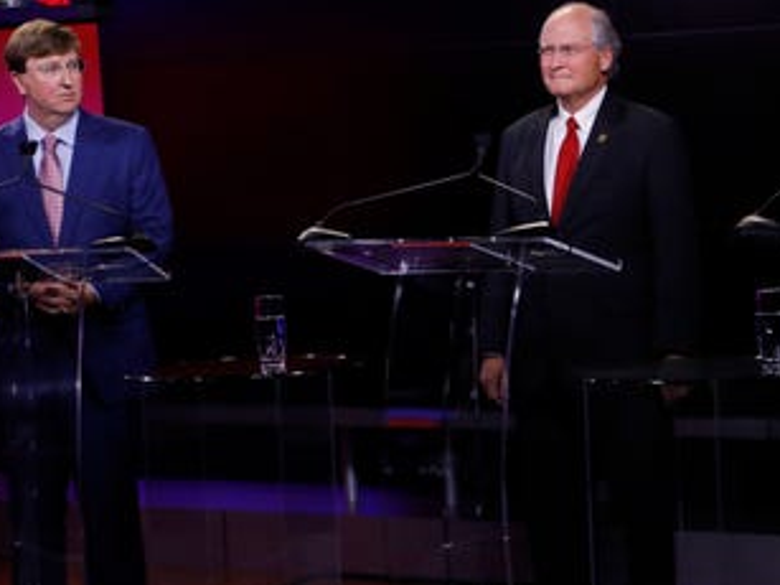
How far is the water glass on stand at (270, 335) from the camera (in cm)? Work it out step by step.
Edges: (269, 294), (272, 377)
Actual span ≈ 19.6 cm
Apparent span = √((272 - 269)² + (377 - 294)²) = 83 px
Focal length ≈ 1980 px
Depth = focal length · actual span / apparent span = 1980 · 19.6 / 83 = 467.6 cm
